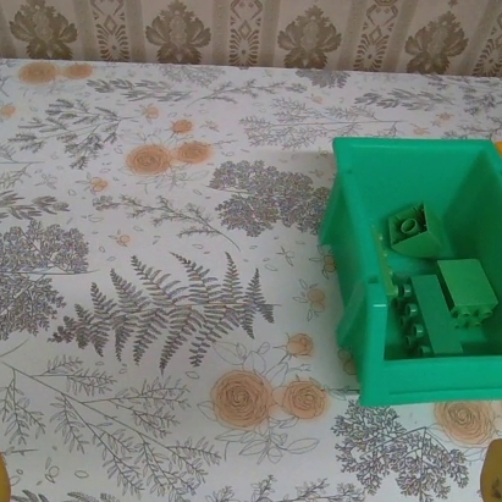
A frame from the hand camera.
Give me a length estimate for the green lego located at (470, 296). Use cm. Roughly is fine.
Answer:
5 centimetres
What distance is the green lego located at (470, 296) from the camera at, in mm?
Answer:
324 millimetres
